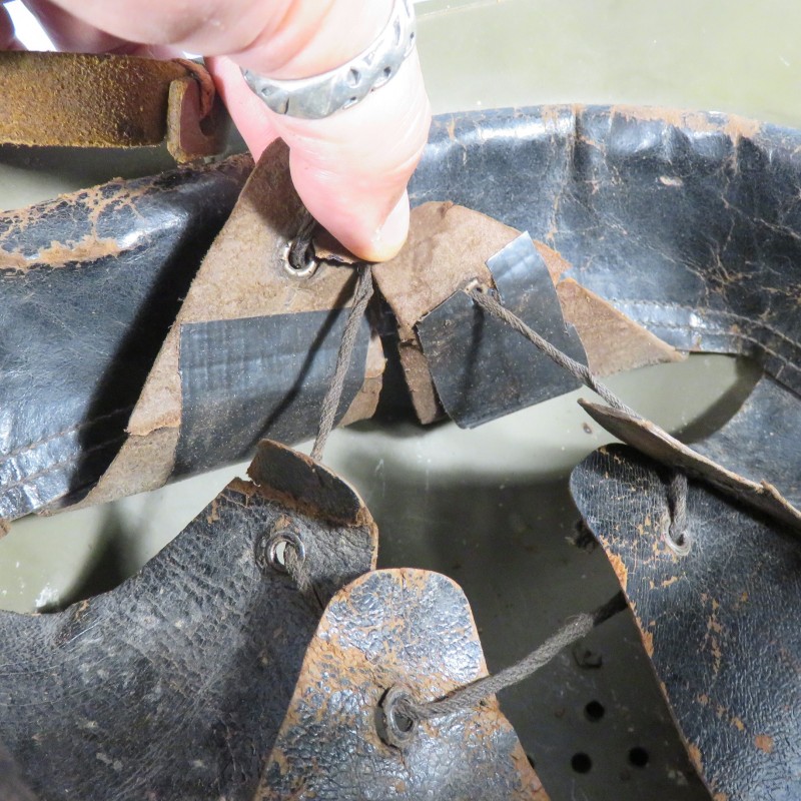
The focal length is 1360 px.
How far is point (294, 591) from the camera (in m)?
0.198
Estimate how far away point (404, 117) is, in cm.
19.3
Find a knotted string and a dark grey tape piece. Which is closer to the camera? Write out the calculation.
Knotted string: at (513, 671), depth ≈ 18.6 cm
Dark grey tape piece: at (259, 382), depth ≈ 22.3 cm
Depths: 18.6 < 22.3
Closer: knotted string
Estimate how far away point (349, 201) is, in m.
0.203
